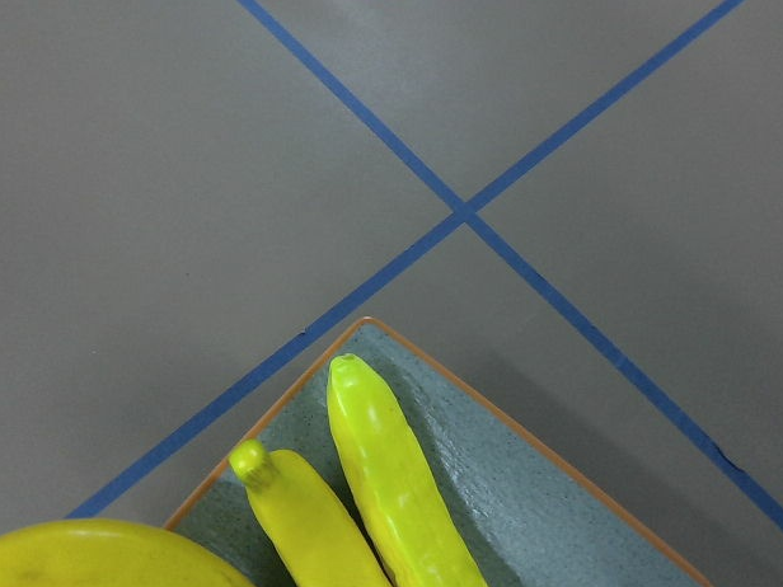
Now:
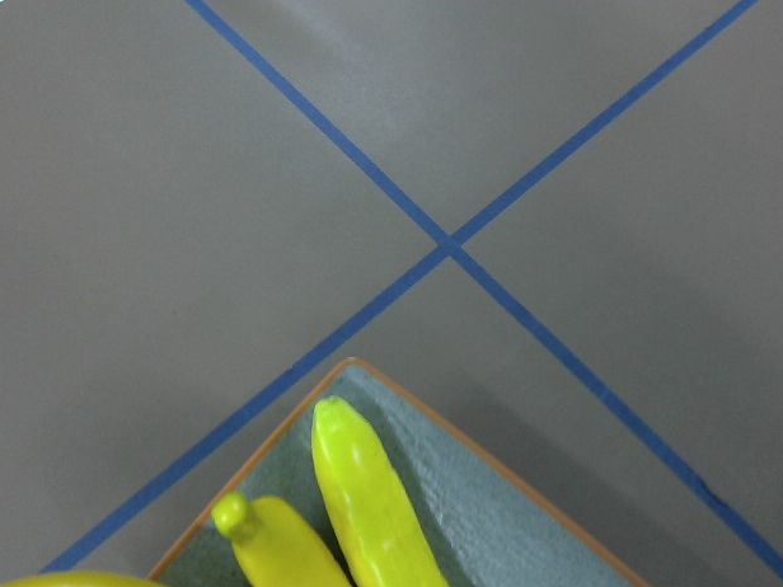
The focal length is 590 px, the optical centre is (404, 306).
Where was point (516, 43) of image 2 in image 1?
out of view
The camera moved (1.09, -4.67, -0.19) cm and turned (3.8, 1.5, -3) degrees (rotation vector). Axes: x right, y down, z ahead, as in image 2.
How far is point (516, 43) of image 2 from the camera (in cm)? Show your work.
Match in image 1: out of view, so can't triangulate
Depth ≈ 46.9 cm
